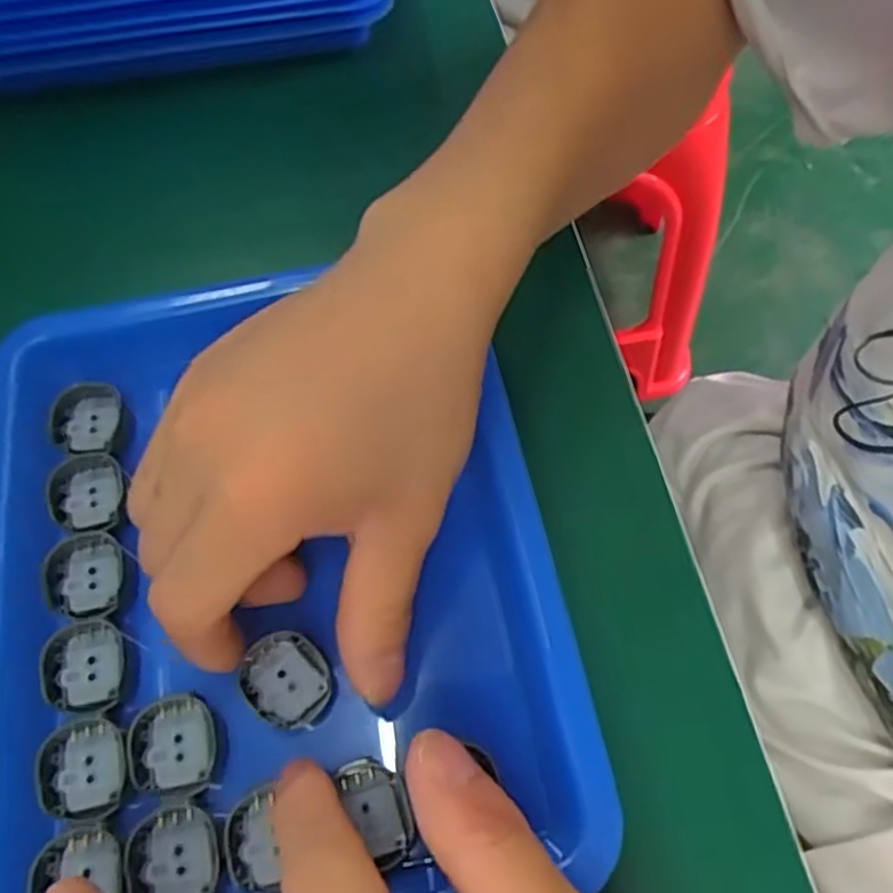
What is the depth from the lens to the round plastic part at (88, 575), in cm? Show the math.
Opposite edges: (43, 574), (131, 574)
Actual size parallel to the image plane ~ 2.9 cm
Size in pixels = 131 - 43 = 88 px
Focal length ~ 760 px
Distance from the camera = focal length * actual size / size in pixels = 760 * 2.9 / 88 = 25.0 cm
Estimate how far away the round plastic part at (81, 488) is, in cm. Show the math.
Opposite edges: (47, 491), (125, 491)
Actual size parallel to the image plane ~ 2.7 cm
Size in pixels = 125 - 47 = 78 px
Distance from the camera = focal length * actual size / size in pixels = 760 * 2.7 / 78 = 26.3 cm
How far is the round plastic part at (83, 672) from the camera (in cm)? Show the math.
Opposite edges: (83, 622), (83, 712)
Actual size parallel to the image plane ~ 2.8 cm
Size in pixels = 712 - 622 = 90 px
Distance from the camera = focal length * actual size / size in pixels = 760 * 2.8 / 90 = 23.6 cm
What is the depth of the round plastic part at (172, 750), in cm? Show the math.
Opposite edges: (173, 695), (173, 793)
Actual size parallel to the image plane ~ 2.9 cm
Size in pixels = 793 - 695 = 98 px
Distance from the camera = focal length * actual size / size in pixels = 760 * 2.9 / 98 = 22.5 cm
